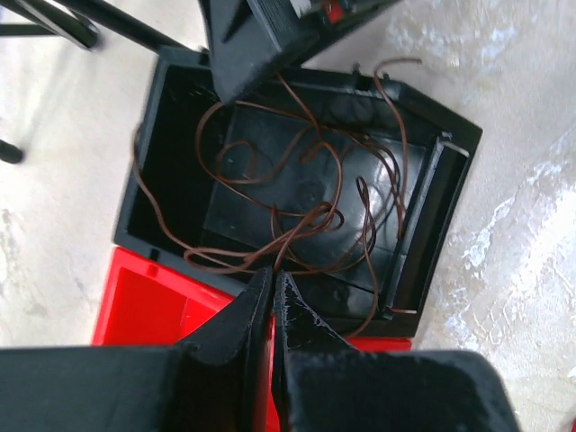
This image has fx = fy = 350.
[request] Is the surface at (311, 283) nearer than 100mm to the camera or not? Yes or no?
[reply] No.
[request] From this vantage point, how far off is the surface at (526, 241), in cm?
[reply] About 20.0cm.
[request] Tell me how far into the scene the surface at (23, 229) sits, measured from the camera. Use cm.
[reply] About 36.1cm.
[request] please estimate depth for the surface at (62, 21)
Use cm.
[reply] About 28.1cm.
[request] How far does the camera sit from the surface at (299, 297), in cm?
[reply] About 11.0cm.
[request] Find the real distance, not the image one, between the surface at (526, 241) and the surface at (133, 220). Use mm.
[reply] About 229mm.
